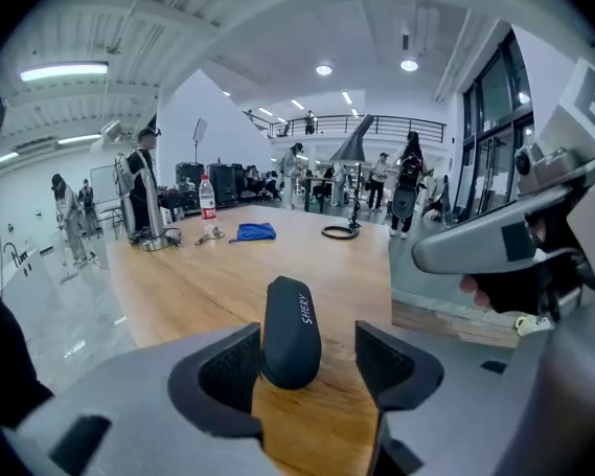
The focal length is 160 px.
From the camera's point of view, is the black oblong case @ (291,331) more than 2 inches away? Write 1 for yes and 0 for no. 1
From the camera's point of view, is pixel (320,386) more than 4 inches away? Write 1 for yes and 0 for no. 1
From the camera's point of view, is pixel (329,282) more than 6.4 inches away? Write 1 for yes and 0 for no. 1
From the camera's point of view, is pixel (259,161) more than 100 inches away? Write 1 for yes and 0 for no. 1
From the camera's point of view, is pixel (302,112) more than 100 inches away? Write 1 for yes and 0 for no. 1
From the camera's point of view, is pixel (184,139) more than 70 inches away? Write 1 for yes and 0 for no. 1
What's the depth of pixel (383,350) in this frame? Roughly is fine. ~2 inches
